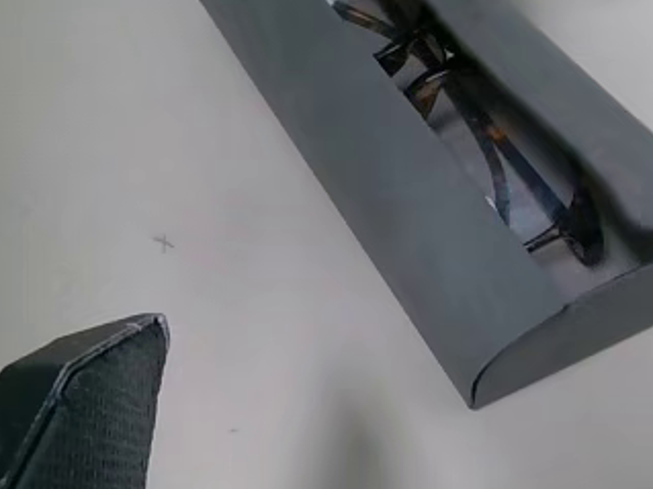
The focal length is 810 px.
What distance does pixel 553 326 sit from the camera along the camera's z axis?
155 mm

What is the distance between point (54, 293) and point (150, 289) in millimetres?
21

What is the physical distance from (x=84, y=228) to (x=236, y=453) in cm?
7.0

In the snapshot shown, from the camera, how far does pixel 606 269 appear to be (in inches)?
6.36

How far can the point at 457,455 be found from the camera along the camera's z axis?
0.526 ft

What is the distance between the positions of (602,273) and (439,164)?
1.58 inches

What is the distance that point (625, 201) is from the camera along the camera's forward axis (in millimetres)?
166

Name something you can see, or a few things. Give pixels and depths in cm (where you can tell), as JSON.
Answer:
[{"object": "case", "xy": [338, 129], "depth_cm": 19.1}, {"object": "glasses", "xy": [484, 150]}]

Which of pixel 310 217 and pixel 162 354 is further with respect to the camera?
pixel 310 217

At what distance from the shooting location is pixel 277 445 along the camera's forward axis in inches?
6.29

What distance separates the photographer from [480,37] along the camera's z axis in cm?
19.9

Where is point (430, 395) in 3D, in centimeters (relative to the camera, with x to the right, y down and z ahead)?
(2.2, 3.2, 17.0)

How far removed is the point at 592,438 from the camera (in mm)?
164

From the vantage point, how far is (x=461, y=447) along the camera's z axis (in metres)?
0.16

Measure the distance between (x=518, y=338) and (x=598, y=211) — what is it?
0.04 metres

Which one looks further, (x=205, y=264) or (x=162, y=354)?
(x=205, y=264)

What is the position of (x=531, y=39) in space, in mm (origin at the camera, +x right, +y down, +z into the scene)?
(51, -51, 203)
